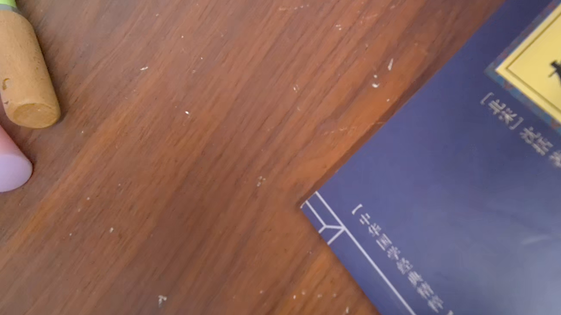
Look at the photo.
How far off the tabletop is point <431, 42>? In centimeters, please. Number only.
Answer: 0.0
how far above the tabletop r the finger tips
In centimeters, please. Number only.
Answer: 2.4
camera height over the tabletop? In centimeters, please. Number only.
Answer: 12.3
